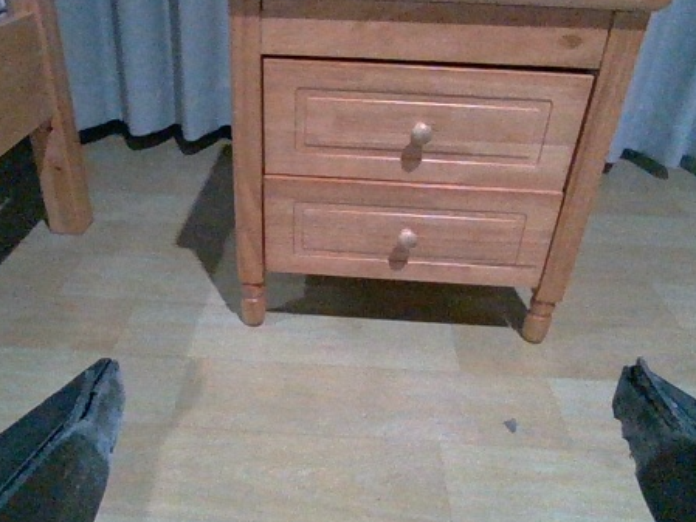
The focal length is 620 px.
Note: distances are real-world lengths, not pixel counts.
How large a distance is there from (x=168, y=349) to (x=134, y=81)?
2.238ft

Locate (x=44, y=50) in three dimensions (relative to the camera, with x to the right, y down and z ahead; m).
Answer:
(-0.446, -0.310, 0.877)

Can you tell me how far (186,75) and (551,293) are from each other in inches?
33.09

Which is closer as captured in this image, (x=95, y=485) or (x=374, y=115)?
(x=95, y=485)

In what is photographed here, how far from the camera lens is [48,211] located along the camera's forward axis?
104.2cm

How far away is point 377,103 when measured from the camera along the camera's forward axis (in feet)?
2.353

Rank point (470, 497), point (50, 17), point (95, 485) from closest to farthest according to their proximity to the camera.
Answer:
point (95, 485) → point (470, 497) → point (50, 17)

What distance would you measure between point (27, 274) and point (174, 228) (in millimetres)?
266

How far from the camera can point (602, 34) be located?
26.45 inches

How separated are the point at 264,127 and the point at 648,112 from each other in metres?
1.041

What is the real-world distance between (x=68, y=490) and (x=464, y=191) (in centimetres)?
72.7

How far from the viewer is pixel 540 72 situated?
697 mm

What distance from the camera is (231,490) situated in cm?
66.6

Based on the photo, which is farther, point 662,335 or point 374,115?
point 662,335

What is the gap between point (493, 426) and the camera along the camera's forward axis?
2.516ft

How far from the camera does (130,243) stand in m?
1.072

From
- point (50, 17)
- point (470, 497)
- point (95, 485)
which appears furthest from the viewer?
point (50, 17)

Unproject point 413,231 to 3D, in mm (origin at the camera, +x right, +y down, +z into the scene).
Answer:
(83, -38, 806)

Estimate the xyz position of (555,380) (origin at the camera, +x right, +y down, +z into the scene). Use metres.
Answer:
(0.276, 0.159, 0.841)

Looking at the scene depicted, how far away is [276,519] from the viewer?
0.638 metres

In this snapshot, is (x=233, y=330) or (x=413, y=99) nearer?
(x=413, y=99)

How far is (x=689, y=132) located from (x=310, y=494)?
1224 millimetres

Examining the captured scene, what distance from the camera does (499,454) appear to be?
729 millimetres
